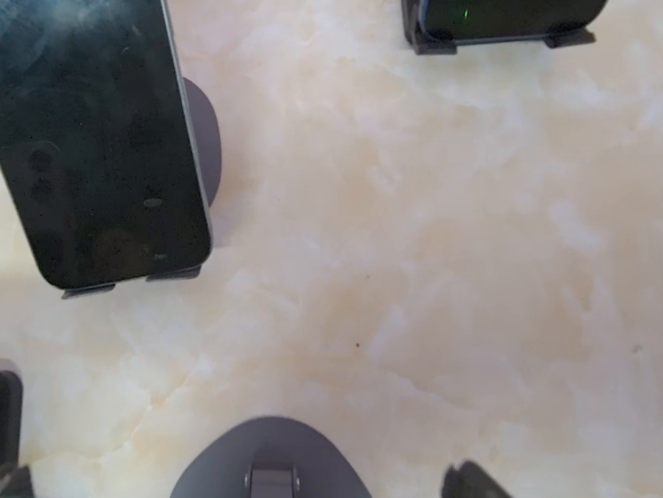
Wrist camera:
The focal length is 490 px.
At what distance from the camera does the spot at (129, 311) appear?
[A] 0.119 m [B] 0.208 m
[B] 0.208 m
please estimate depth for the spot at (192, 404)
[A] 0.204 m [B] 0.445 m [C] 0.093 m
[A] 0.204 m
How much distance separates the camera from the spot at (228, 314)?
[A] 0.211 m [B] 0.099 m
[A] 0.211 m
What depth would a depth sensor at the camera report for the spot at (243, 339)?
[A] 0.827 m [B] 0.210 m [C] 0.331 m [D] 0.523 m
[B] 0.210 m
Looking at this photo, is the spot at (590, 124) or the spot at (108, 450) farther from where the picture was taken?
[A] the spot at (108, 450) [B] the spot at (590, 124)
[B] the spot at (590, 124)
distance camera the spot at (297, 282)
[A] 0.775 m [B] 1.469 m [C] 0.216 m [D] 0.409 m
[C] 0.216 m
